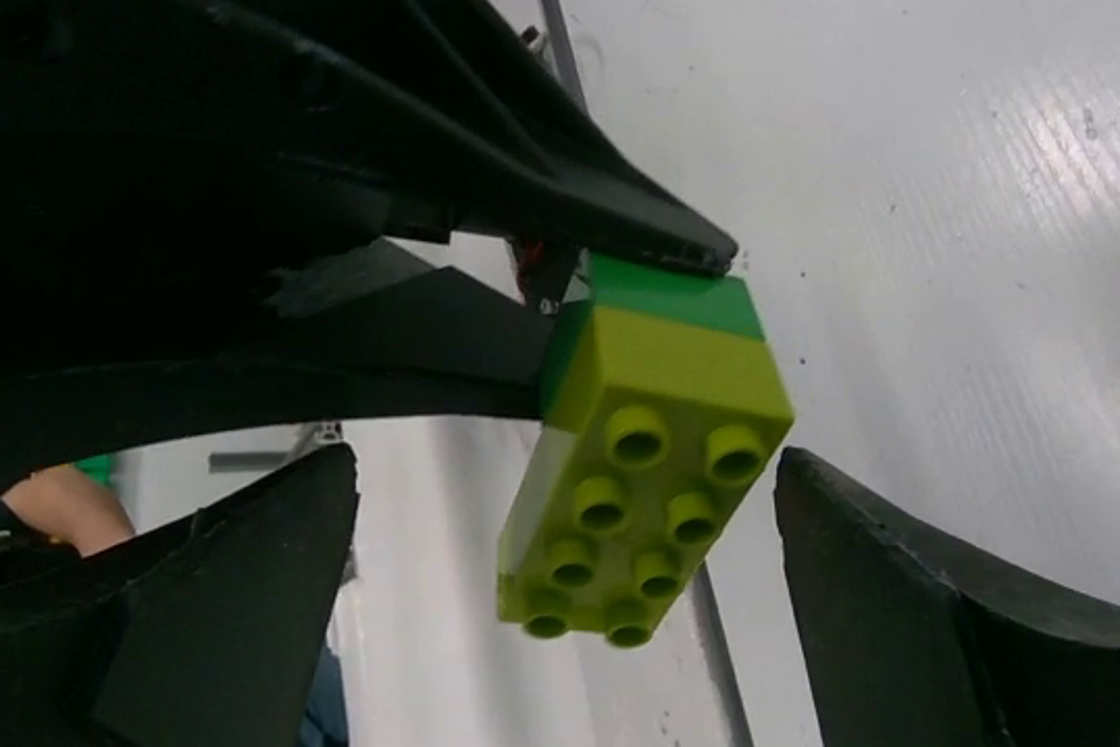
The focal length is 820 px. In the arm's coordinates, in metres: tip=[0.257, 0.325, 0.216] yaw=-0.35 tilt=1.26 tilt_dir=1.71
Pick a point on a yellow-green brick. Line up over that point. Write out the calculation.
Yellow-green brick: at (667, 421)
Spot straight below the gripper: (1095, 462)
Gap right in the picture ≈ 0.033 m, after correcting for the viewing angle (in raw pixels, the point is left of the landing spot)
Gap up in the picture ≈ 0.006 m
Picture right, in the arm's axes = (cos(yaw), sin(yaw)) = (cos(-0.35), sin(-0.35)) = (0.939, -0.343)
Picture up, in the arm's axes = (-sin(yaw), cos(yaw)) = (0.343, 0.939)
Move = gap right × picture right + gap up × picture up = 0.033 × (0.939, -0.343) + 0.006 × (0.343, 0.939) = (0.033, -0.006) m
Target = tip + move = (0.257, 0.325) + (0.033, -0.006) = (0.290, 0.319) m
Length of the move = √(0.033² + (-0.006)²) = 0.034 m
Lined up to begin with (within 0.02 m)? 0.034 ≥ 0.02, so no
